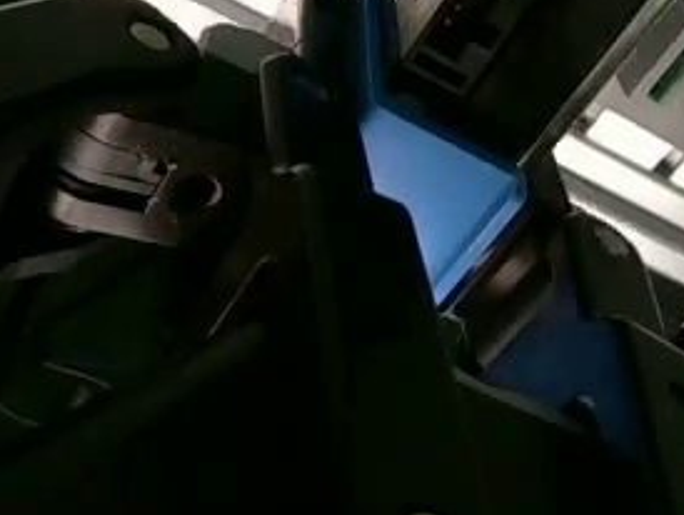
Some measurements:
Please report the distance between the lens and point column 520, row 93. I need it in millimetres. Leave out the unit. 131
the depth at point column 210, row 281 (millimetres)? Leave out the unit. 104
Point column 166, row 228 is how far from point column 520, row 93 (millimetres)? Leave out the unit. 53
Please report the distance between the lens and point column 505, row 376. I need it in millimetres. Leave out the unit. 122
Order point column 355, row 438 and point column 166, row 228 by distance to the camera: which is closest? point column 355, row 438
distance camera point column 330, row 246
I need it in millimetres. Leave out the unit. 90
